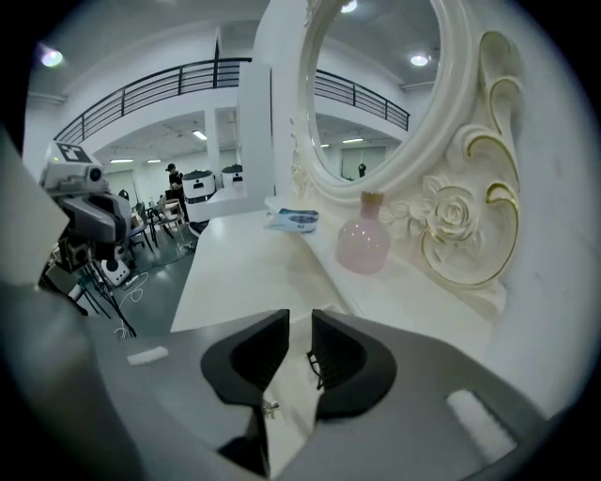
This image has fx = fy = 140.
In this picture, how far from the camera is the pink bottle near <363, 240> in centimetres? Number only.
17.6
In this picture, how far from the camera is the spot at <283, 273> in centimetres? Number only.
32.2
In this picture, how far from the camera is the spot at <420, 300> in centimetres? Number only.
13.8
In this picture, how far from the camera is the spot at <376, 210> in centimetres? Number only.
16.4
